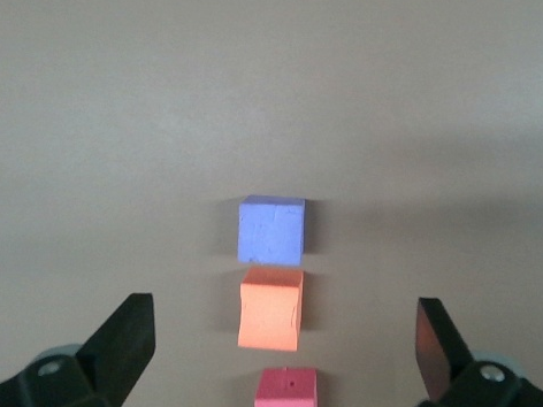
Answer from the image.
[request] Are my fingertips within 600 mm of the purple-blue cube seen at (272, 229)? Return a boolean.
[reply] true
[request] In the gripper's own coordinates, how far up or down is the pink-red cube seen at (287, 397) from its approach axis?
[reply] down 208 mm
[request] For alignment with the orange block, what lateral step should the arm take?
[reply] left 31 mm
[request] Along the gripper's pointing direction, would the orange block lie beyond a 700 mm advance? Return a boolean.
[reply] false
[request] Tell me the along-axis distance from the gripper's tips to the pink-red cube seen at (287, 397).
[reply] 267 mm
